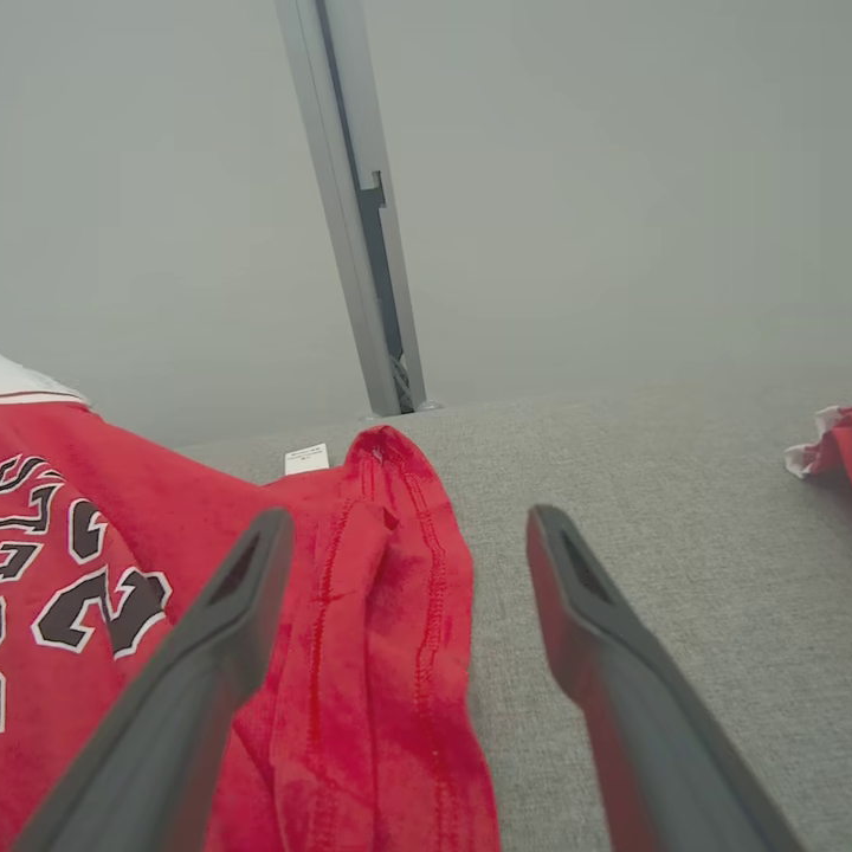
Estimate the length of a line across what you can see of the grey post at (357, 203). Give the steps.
Actual size ≈ 7.4 cm
Endpoints: (324, 211), (395, 195)
Apparent size = √((395 − 324)² + (211 − 195)²) = 73 px
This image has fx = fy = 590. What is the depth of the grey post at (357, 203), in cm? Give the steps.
Distance = focal length × actual size ÷ apparent size = 590 × 7.4 ÷ 73 = 59.8 cm
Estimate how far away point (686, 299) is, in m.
0.640
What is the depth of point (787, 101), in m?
0.539
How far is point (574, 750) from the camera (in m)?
0.169
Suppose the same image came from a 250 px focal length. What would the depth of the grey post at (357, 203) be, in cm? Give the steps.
Distance = focal length × actual size ÷ apparent size = 250 × 7.4 ÷ 73 = 25.3 cm
